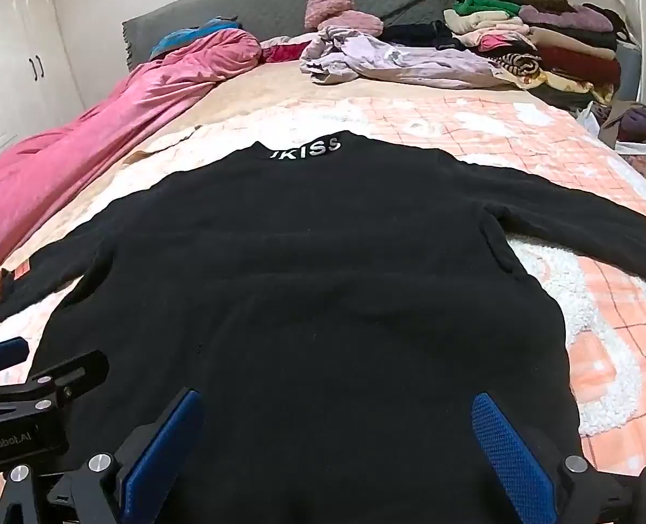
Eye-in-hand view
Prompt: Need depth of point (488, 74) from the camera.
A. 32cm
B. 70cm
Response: B.

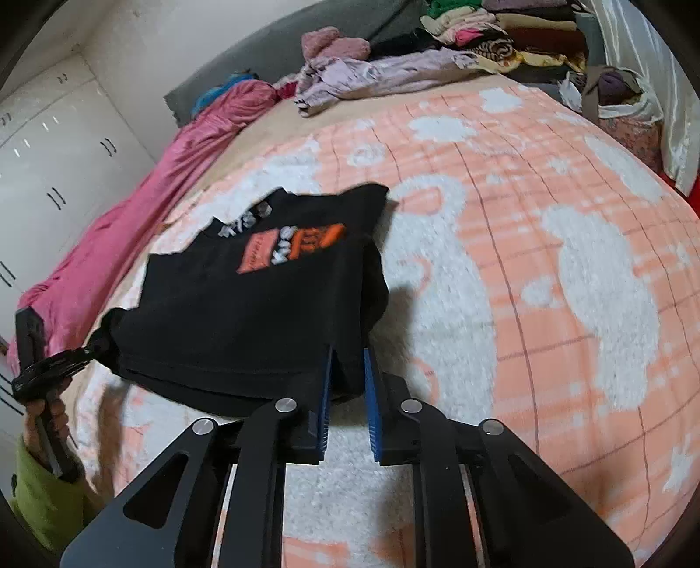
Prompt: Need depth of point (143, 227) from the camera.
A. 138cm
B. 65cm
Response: B.

